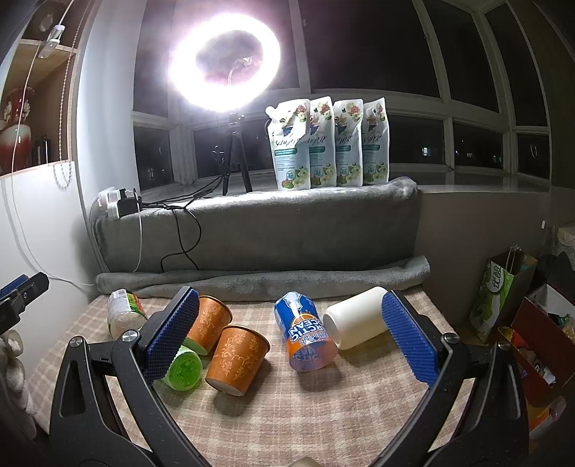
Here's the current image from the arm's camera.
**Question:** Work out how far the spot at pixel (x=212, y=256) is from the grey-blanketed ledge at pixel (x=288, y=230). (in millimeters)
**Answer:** 173 millimetres

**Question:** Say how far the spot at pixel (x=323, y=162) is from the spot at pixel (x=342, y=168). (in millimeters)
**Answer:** 50 millimetres

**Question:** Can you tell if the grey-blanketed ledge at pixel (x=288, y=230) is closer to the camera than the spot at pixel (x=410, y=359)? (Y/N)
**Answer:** N

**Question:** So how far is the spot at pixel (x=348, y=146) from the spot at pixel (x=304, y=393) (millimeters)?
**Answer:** 503 millimetres

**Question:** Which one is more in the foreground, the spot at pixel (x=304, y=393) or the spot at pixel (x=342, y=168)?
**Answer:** the spot at pixel (x=304, y=393)

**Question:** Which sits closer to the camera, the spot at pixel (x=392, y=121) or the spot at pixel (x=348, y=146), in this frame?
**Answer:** the spot at pixel (x=348, y=146)

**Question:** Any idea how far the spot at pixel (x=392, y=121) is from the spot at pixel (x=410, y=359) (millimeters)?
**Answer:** 1295 millimetres

